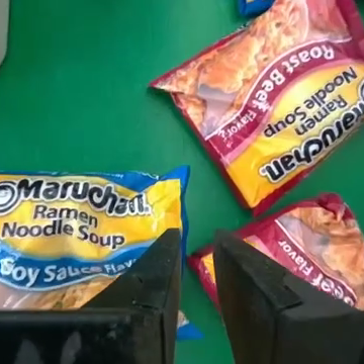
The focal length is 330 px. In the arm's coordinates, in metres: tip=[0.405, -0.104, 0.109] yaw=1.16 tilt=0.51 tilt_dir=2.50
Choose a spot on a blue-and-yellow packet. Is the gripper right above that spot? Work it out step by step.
Blue-and-yellow packet: at (74, 238)
Spot straight below the gripper: (162, 239)
Gap right in the image ≈ -0.051 m
Gap up in the image ≈ 0.000 m
Image right, in the arm's axes = (cos(yaw), sin(yaw)) = (cos(1.16), sin(1.16)) = (0.399, 0.917)
Image up, in the arm's axes = (-sin(yaw), cos(yaw)) = (-0.917, 0.399)
Move = gap right · image right + gap up · image up = -0.051 · (0.399, 0.917) + 0.000 · (-0.917, 0.399) = (-0.020, -0.047) m
Goal = tip + move = (0.405, -0.104) + (-0.020, -0.047) = (0.385, -0.151) m
Length of the move = √((-0.020)² + (-0.047)²) = 0.051 m
Lined up (within 0.02 m)? 0.051 ≥ 0.02, so no
